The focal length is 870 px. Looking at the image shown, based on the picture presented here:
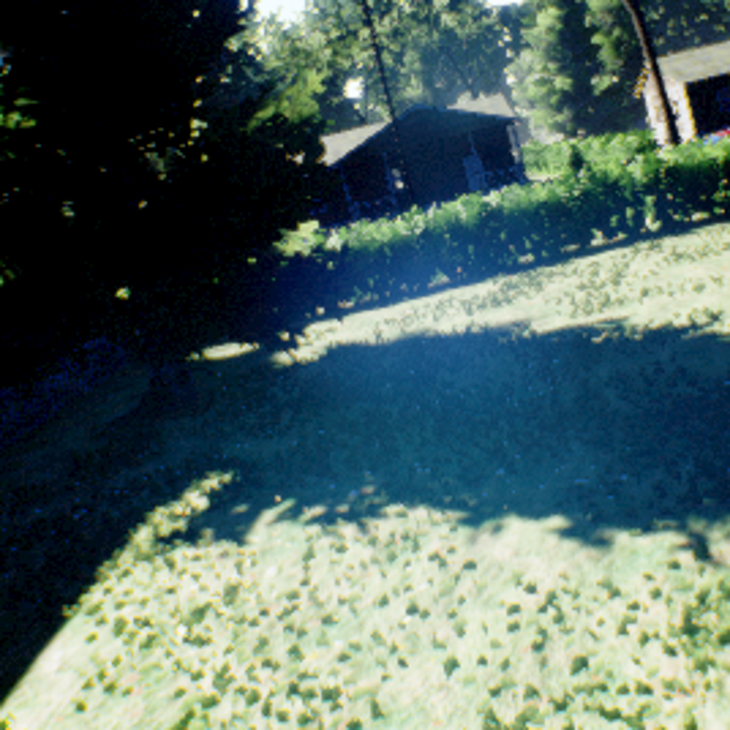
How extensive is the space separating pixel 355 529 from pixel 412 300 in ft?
45.9

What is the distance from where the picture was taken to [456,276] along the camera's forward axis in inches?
961

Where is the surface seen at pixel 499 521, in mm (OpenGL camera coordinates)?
(1310, -1388, -8608)

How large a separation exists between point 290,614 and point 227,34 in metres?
12.7

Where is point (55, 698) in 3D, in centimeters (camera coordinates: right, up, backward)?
(-239, -251, -792)

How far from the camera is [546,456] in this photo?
984 cm

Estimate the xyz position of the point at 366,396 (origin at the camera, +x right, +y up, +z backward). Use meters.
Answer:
(0.08, -0.39, -14.57)

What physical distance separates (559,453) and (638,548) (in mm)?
2516

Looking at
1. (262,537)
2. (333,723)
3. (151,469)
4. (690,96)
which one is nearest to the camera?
(333,723)

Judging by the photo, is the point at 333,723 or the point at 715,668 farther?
the point at 333,723

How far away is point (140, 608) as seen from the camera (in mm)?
9123

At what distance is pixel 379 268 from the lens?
24.2 metres

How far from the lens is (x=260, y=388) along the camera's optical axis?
17205 millimetres

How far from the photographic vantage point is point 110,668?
8.13 meters

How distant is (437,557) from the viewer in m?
8.24

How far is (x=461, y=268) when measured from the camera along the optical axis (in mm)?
24279

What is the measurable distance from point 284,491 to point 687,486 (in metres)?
4.95

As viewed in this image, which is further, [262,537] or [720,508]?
[262,537]

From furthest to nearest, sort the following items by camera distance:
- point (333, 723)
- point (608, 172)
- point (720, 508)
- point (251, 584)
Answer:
1. point (608, 172)
2. point (251, 584)
3. point (720, 508)
4. point (333, 723)

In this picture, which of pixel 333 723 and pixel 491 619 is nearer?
pixel 333 723

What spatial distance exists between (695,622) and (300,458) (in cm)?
690

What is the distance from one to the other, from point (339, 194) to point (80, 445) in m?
38.8

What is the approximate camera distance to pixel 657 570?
6.95 m
